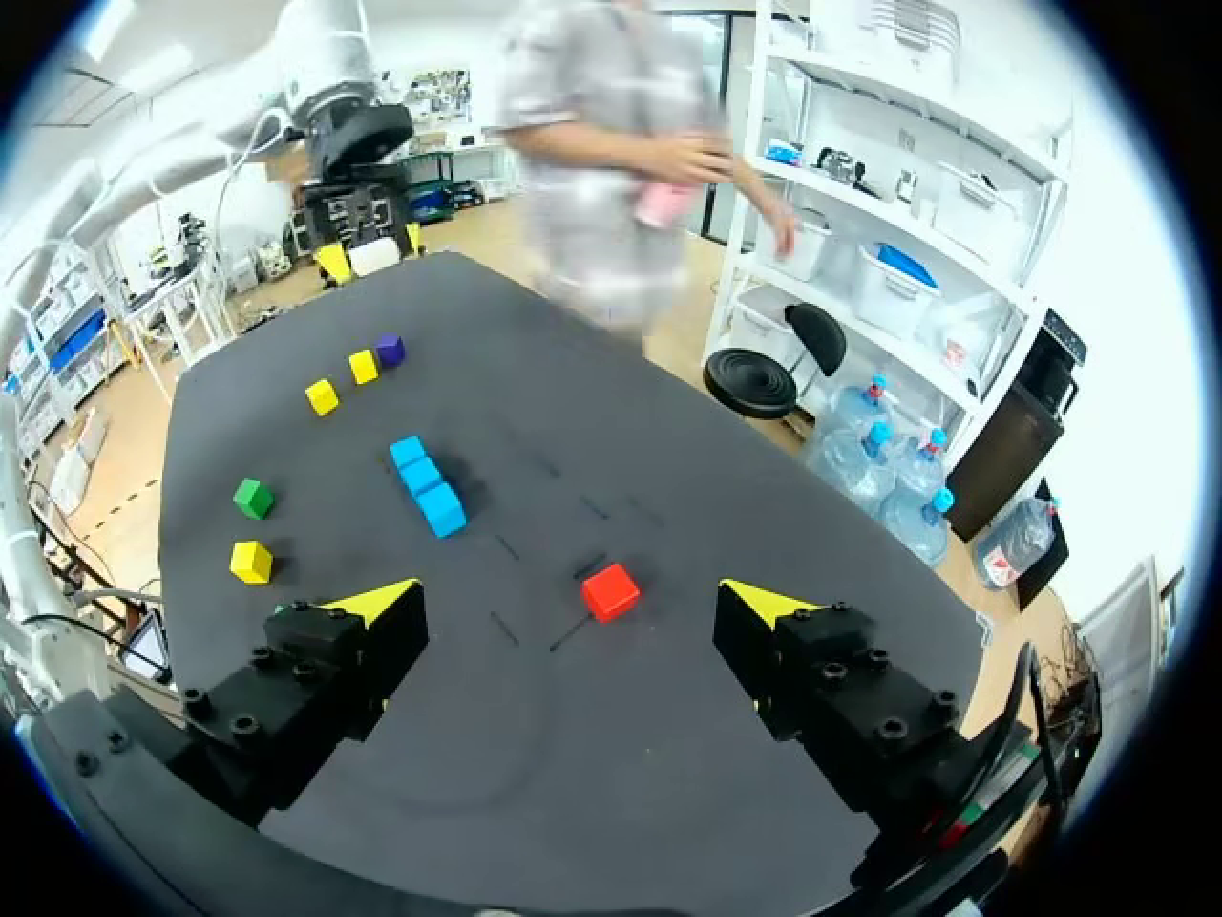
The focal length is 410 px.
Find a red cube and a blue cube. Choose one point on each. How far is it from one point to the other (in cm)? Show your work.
Red cube: pixel (608, 591), depth ≈ 27.7 cm
Blue cube: pixel (440, 505), depth ≈ 32.3 cm
Difference in the image plane ≈ 14.9 cm
Depth difference = 32.3 - 27.7 = 4.6 cm
Distance = √(difference in the image plane² + depth difference²) = √(14.9² + 4.6²) = 15.6 cm
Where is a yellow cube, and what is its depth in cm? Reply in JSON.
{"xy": [252, 558], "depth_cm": 26.0}
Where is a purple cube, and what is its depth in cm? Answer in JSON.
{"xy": [388, 344], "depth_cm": 48.7}
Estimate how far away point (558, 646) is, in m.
0.274
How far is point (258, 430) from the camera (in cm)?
41.1
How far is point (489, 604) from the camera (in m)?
0.294
